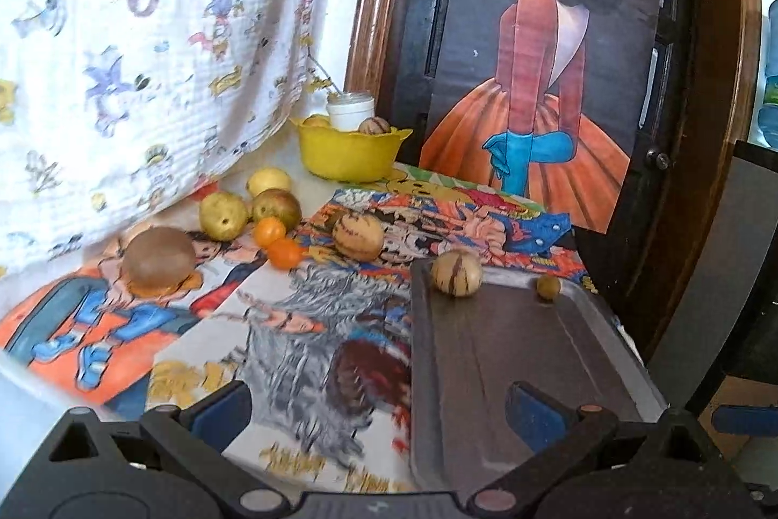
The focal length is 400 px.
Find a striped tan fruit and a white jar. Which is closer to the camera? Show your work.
Striped tan fruit: at (456, 272), depth ≈ 36.2 cm
White jar: at (349, 109), depth ≈ 61.5 cm
Compare the depths: 36.2 < 61.5
Closer to the camera: striped tan fruit
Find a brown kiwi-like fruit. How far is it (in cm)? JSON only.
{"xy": [158, 260], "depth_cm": 28.7}
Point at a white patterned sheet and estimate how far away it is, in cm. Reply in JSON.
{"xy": [120, 58], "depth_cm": 22.8}
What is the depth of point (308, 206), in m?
0.55
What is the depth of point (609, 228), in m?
1.04
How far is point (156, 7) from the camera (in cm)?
23.7
